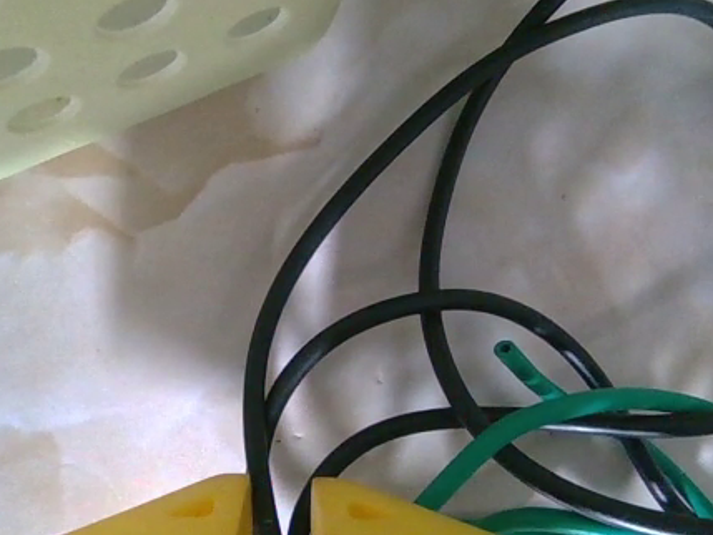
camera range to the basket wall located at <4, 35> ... 56 millimeters
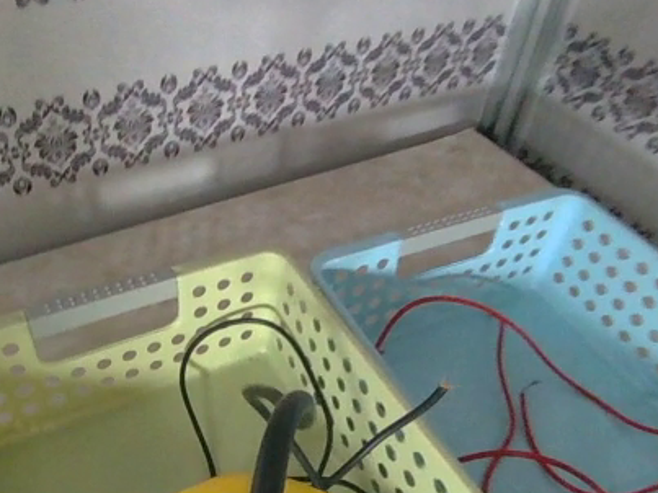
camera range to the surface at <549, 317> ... 471 millimeters
